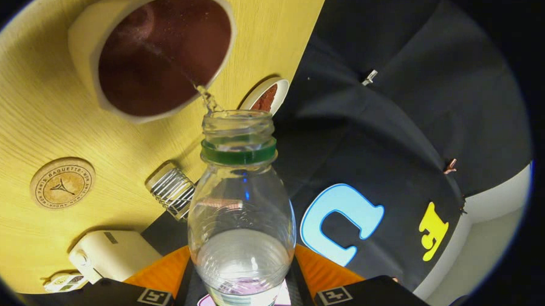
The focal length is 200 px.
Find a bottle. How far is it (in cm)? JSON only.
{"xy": [240, 216], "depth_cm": 8.9}
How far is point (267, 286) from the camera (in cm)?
9.5
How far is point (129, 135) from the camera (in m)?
0.23
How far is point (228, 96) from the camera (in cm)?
39.6
